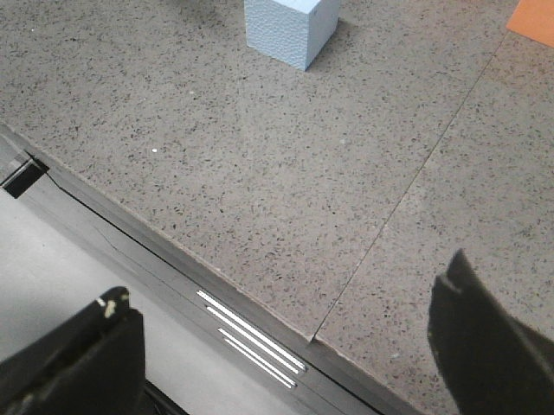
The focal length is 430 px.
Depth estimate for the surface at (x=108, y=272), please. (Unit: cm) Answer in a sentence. The distance from the camera to the surface at (x=108, y=272) is 114.5 cm.
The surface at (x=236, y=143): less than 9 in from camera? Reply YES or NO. NO
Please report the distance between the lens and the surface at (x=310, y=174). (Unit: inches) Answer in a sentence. The distance between the lens and the surface at (x=310, y=174) is 12.8 in.
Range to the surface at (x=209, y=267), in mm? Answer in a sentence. The surface at (x=209, y=267) lies at roughly 292 mm from the camera.
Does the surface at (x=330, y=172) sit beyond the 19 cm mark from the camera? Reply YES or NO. YES
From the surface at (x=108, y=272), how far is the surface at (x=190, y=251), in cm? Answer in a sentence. The estimated distance from the surface at (x=190, y=251) to the surface at (x=108, y=272) is 94.7 cm.
